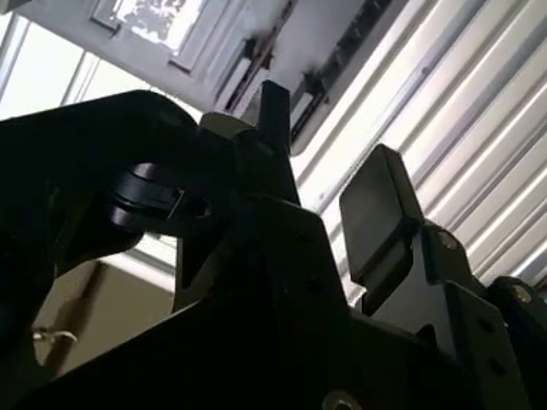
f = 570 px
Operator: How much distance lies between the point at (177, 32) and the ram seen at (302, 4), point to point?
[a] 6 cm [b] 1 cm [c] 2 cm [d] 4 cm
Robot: a
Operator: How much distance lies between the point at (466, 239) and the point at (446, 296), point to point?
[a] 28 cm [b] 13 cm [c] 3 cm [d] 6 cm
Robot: a
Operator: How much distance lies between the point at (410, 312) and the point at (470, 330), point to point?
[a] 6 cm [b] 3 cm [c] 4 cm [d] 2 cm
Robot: d
